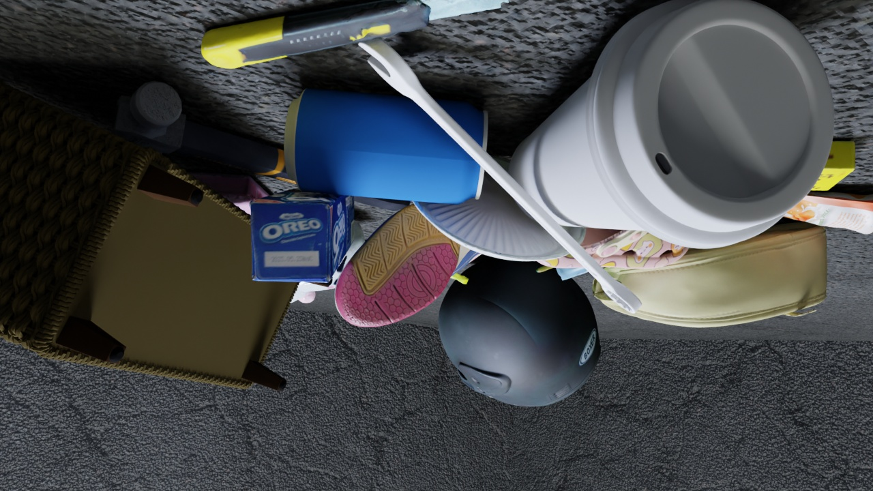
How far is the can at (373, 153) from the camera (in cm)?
48.2
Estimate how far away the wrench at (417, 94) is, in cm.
43.1
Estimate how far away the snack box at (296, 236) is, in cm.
52.8
